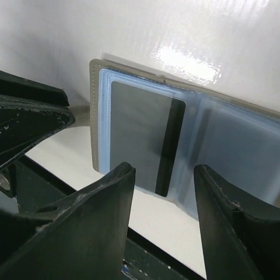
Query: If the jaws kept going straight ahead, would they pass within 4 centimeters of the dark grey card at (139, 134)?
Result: Yes.
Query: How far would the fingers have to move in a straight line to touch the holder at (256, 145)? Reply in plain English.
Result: The holder at (256, 145) is located 6 centimeters from the end effector's fingertips.
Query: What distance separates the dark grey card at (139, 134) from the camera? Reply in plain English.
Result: The estimated depth of the dark grey card at (139, 134) from the camera is 17 centimeters.
